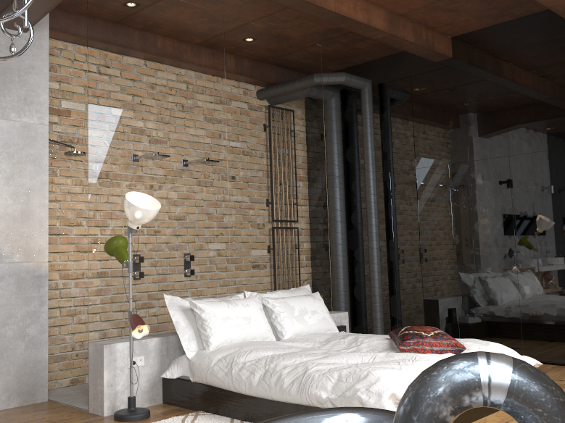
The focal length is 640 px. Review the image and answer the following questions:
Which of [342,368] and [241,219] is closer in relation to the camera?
[342,368]

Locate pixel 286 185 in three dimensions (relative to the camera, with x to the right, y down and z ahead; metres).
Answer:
(0.04, -0.26, 6.40)

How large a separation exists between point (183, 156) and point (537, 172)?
11.1ft

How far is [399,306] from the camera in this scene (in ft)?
23.8

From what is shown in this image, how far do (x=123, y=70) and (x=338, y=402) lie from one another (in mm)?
3078

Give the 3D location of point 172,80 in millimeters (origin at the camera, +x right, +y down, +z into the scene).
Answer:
(-946, -1129, 5465)

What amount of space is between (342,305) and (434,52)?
3.01 meters

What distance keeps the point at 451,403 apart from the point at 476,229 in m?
5.75

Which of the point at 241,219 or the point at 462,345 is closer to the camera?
the point at 462,345

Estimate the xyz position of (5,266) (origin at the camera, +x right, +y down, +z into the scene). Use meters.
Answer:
(-2.14, 0.42, 4.96)

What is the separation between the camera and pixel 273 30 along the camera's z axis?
643 centimetres

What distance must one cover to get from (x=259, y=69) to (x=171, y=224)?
1.88 m

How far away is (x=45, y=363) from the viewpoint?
5.14 meters

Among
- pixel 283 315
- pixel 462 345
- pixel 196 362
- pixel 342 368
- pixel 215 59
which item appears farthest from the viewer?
pixel 215 59

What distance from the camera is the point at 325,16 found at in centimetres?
553

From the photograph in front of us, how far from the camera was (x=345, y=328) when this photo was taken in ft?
21.2

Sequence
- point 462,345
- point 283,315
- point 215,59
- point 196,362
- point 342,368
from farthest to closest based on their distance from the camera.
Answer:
point 215,59
point 283,315
point 196,362
point 462,345
point 342,368

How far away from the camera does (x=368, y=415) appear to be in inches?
78.7

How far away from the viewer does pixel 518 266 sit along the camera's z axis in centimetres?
633

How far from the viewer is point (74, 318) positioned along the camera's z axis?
19.0 ft

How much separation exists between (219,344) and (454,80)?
390 cm

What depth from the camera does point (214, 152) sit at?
5.75 m

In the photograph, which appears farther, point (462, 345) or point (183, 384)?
point (183, 384)
